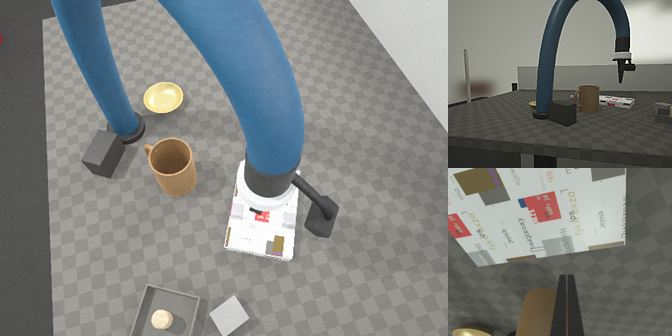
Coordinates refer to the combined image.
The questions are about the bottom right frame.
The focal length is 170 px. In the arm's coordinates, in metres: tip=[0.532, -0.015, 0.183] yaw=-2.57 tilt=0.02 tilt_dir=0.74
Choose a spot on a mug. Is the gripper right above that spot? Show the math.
Mug: at (538, 313)
Where the gripper would land: (568, 212)
Gap right in the image: about -0.046 m
Gap up in the image: about -0.158 m
Image right, in the arm's axes = (cos(yaw), sin(yaw)) = (cos(-2.57), sin(-2.57)) = (-0.841, -0.541)
Image up, in the arm's axes = (-sin(yaw), cos(yaw)) = (0.541, -0.841)
Move = gap right * image right + gap up * image up = -0.046 * (-0.841, -0.541) + (-0.158) * (0.541, -0.841) = (-0.047, 0.158) m
Goal = tip + move = (0.532, -0.015) + (-0.047, 0.158) = (0.485, 0.143) m
Length of the move = sqrt((-0.047)^2 + 0.158^2) = 0.165 m
Lined up (within 0.02 m)? 0.165 >= 0.02, so no
